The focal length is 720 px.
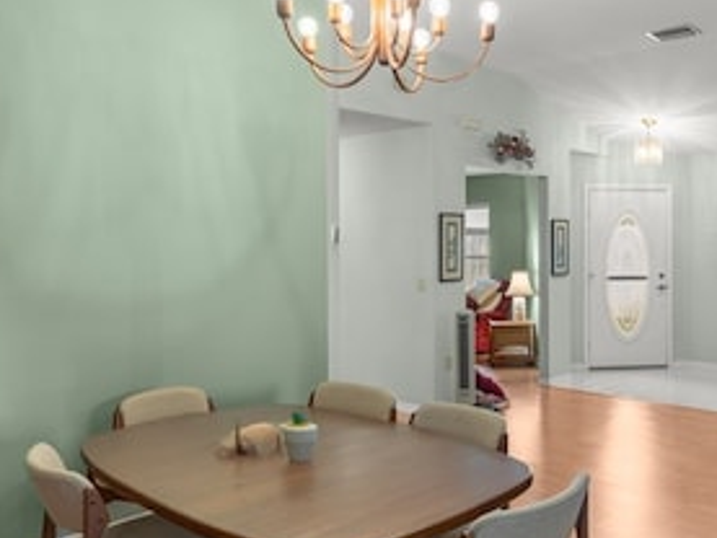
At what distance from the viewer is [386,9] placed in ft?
7.77

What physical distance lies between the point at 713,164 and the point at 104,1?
657 centimetres

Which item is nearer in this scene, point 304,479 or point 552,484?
point 304,479

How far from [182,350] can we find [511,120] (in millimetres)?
3358

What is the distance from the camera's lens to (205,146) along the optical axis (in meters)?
3.65

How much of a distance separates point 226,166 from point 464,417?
1.82 metres

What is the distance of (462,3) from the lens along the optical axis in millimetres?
3892

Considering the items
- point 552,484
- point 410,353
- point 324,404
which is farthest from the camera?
point 410,353

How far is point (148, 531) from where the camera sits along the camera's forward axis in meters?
2.49

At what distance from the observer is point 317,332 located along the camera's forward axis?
4.07m

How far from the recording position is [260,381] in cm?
389

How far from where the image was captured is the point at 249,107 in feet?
12.4

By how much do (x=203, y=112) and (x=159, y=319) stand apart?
99 centimetres

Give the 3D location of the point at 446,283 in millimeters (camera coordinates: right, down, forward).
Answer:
(689, 103, 5407)

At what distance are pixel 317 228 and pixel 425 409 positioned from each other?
1.56 metres

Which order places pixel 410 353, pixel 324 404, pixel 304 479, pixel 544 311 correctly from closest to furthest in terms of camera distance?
pixel 304 479
pixel 324 404
pixel 410 353
pixel 544 311

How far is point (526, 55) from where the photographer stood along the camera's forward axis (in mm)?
4857

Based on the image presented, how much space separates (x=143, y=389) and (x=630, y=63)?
3.68 m

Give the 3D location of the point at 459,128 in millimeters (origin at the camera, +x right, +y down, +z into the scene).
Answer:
(779, -1065, 5344)

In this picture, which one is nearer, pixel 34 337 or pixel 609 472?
pixel 34 337

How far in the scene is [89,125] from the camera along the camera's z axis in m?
3.33

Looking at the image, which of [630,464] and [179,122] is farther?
[630,464]

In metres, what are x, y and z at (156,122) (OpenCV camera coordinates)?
(-0.87, -0.67, 3.51)
